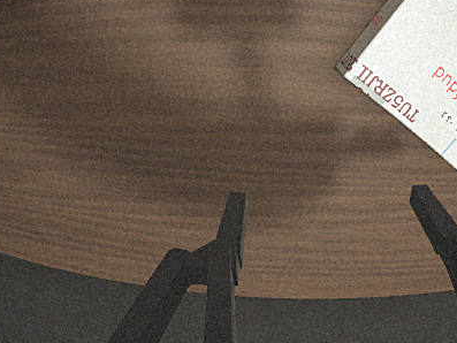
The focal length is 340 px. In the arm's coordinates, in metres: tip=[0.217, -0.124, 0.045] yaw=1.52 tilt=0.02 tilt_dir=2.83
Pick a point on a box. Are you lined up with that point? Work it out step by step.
Box: pixel (446, 58)
Spot straight below the gripper: (311, 124)
Offset right in the picture ≈ 0.076 m
Offset up in the picture ≈ 0.051 m
Picture right, in the arm's axes = (cos(yaw), sin(yaw)) = (cos(1.52), sin(1.52)) = (0.051, 0.999)
Picture up, in the arm's axes = (-sin(yaw), cos(yaw)) = (-0.999, 0.051)
Move = offset right × picture right + offset up × picture up = 0.076 × (0.051, 0.999) + 0.051 × (-0.999, 0.051) = (-0.047, 0.079) m
Target = tip + move = (0.217, -0.124) + (-0.047, 0.079) = (0.170, -0.045) m
Distance to move = √((-0.047)² + 0.079²) = 0.092 m
Lined up (within 0.02 m)? 0.092 ≥ 0.02, so no
